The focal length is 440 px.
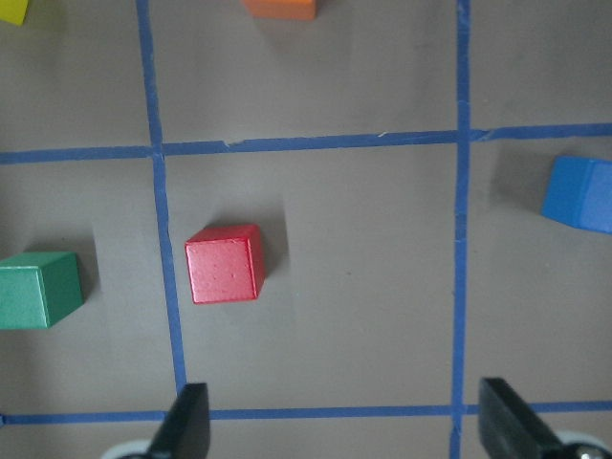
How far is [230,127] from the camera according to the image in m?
0.35

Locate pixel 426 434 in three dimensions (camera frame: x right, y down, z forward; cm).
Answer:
(10.7, 18.6, 40.3)

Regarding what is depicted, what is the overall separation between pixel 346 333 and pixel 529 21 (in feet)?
0.94

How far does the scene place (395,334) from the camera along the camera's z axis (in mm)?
385

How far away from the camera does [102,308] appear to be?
15.30 inches

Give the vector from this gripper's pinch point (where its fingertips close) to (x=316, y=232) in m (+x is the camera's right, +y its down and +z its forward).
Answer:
(-0.005, -0.055, 0.210)

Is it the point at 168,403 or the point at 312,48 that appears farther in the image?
the point at 168,403

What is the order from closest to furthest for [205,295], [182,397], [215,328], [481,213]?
[182,397]
[205,295]
[481,213]
[215,328]

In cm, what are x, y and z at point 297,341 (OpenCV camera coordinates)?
(-0.9, 9.8, 39.0)

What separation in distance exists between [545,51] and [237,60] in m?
0.23

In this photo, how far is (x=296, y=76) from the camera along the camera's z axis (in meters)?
0.35

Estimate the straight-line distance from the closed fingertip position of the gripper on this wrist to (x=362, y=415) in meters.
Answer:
0.27

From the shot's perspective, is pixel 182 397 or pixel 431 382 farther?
pixel 431 382

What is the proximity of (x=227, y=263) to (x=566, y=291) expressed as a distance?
0.28m

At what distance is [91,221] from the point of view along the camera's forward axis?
374 mm

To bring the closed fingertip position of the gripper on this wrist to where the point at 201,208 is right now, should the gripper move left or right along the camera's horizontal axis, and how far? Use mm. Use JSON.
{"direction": "left", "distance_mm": 100}

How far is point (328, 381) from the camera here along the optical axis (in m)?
0.40

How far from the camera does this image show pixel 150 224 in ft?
1.22

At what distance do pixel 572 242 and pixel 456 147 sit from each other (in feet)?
0.41

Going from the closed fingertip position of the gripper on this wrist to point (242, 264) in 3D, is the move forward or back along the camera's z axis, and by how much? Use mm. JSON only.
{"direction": "forward", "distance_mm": 166}

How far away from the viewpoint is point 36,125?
359 mm

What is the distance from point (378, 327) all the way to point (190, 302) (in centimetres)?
16.4

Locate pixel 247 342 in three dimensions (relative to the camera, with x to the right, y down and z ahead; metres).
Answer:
(-0.053, 0.100, 0.391)

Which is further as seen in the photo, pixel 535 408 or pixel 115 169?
pixel 535 408

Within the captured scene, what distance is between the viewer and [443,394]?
1.295 ft

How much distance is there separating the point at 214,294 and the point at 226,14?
0.696ft

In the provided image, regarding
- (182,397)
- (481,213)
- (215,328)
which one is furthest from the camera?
(215,328)
